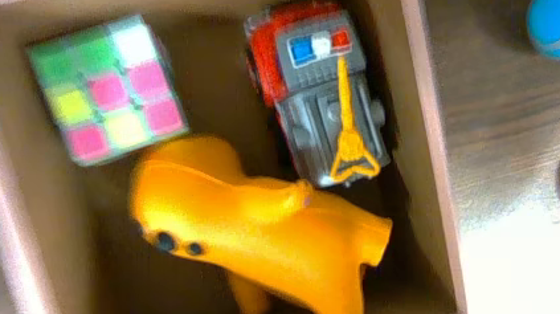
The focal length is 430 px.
1. Should someone behind the camera, looking the same way, grab the colourful puzzle cube at pixel column 101, row 66 with their left or right hand to avoid reaching across their body?
1. left
2. right
1. left
2. If this photo were printed on thin paper and viewed from the back against a light, which side would the colourful puzzle cube at pixel column 101, row 66 be on, right or left?
1. right
2. left
1. right
